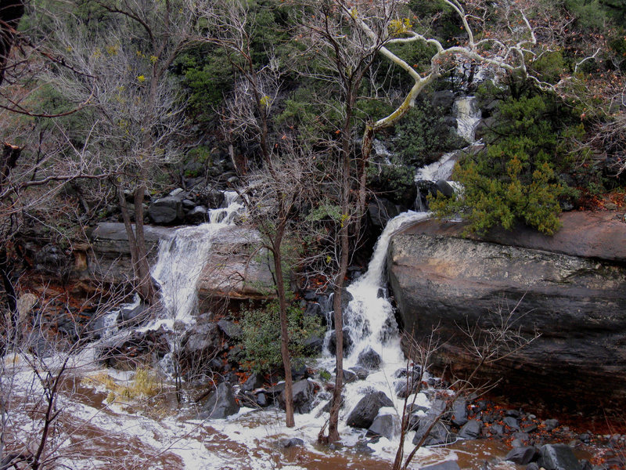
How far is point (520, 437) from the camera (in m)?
9.234
